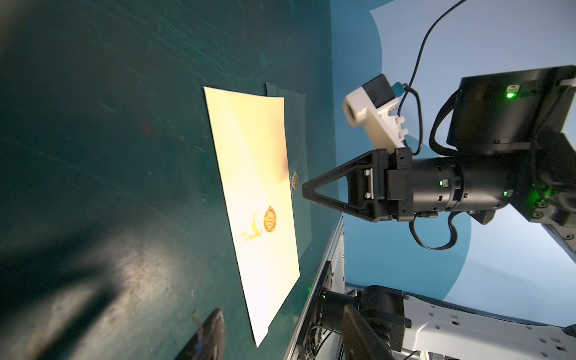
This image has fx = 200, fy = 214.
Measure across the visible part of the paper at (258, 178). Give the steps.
True size: about 22.7 cm
Edge pixels: (243, 94), (282, 302)
Size in pixels = sqrt((282 - 243)^2 + (302 - 94)^2) = 212 px
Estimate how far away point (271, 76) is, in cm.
20.5
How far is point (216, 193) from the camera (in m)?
0.15
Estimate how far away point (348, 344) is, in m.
0.09
